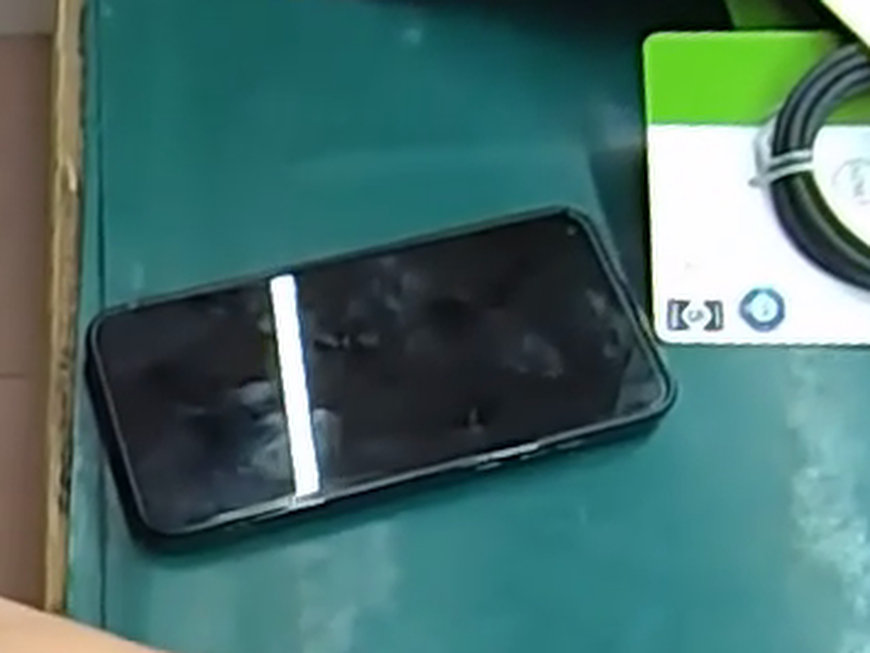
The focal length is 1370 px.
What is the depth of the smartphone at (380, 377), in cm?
39.1
